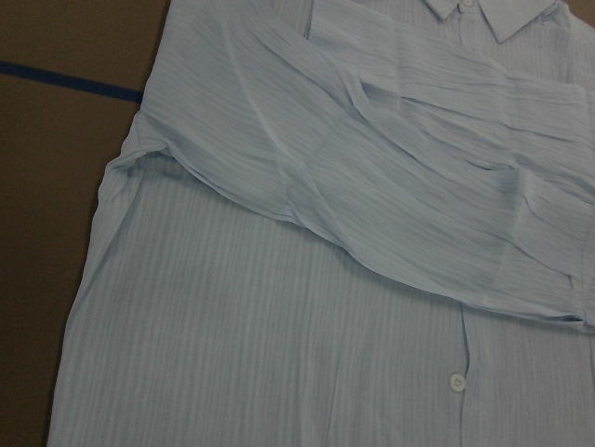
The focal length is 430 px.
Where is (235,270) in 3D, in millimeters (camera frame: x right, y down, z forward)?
(-42, 30, 294)

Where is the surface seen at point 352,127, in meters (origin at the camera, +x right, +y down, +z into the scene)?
(0.044, -0.080, 0.349)

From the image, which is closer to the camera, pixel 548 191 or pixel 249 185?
pixel 249 185

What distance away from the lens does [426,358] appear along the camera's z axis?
31.0 centimetres

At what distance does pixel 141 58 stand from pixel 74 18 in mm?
56

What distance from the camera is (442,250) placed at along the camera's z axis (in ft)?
1.105

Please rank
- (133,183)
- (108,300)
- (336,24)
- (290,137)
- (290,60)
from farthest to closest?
1. (336,24)
2. (290,60)
3. (290,137)
4. (133,183)
5. (108,300)

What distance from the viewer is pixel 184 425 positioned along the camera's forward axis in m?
0.259

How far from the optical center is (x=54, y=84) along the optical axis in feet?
0.987

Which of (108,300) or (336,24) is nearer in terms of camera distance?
(108,300)

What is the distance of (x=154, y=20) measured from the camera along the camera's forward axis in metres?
0.338

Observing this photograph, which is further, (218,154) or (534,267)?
(534,267)

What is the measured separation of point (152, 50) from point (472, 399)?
0.350m

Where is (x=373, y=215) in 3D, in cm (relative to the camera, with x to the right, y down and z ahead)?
(5.7, -0.8, 32.9)

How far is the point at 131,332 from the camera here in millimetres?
267

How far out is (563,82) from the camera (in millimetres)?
433

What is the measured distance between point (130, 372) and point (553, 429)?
0.992 ft

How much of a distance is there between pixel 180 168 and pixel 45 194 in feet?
0.286

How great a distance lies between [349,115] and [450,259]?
0.140 metres

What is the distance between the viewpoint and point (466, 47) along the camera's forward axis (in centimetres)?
41.3

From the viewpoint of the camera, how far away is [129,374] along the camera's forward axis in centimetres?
26.0

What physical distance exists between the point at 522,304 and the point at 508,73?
0.730 ft

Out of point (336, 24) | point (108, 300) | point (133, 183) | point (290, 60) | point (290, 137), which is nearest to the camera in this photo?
point (108, 300)
